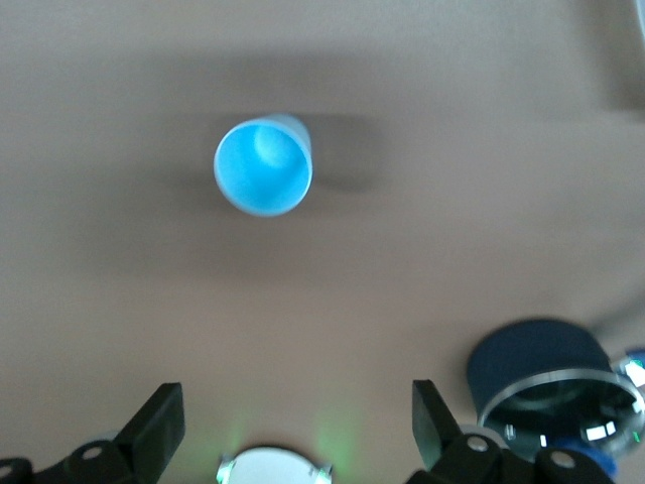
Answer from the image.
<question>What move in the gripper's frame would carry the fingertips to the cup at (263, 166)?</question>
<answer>4.8 centimetres left, then 10.9 centimetres up, then 23.5 centimetres forward</answer>
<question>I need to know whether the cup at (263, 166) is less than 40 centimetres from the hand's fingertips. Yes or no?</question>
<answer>Yes</answer>
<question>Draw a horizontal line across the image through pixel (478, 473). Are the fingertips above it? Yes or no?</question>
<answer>Yes</answer>
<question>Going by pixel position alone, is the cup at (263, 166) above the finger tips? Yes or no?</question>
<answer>Yes</answer>
